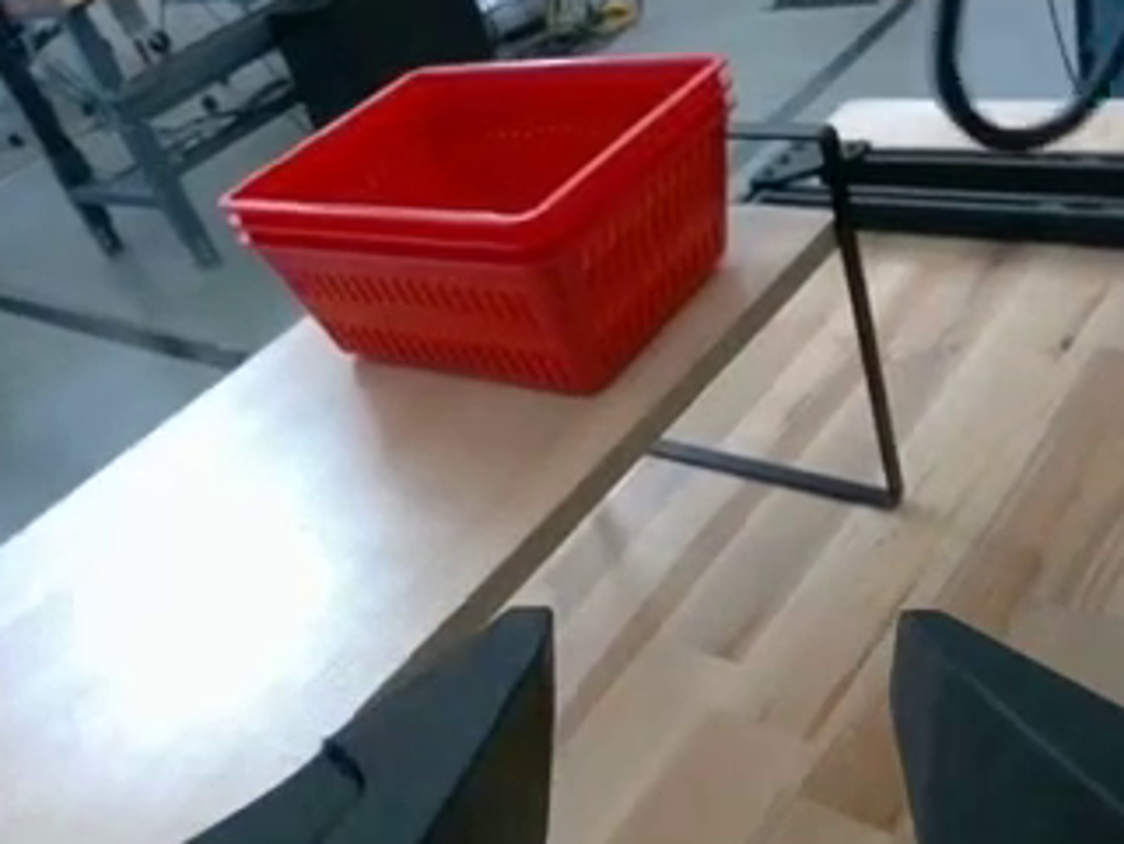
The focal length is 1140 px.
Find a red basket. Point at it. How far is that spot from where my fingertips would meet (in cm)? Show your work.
Where the fingertips would meet: at (746, 666), depth ≈ 11.0 cm
Red basket: at (488, 225), depth ≈ 33.9 cm
Forward = object depth − fingertip depth = 33.9 − 11.0 = 22.9 cm
Right of the fingertips ≈ -5.6 cm
Down from the fingertips ≈ -9.1 cm
Distance = √(forward² + right² + down²) = √(22.9² + (-5.6)² + (-9.1)²) = 25.3 cm
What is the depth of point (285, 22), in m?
3.063
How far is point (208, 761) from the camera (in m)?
0.289
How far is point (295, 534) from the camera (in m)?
0.358
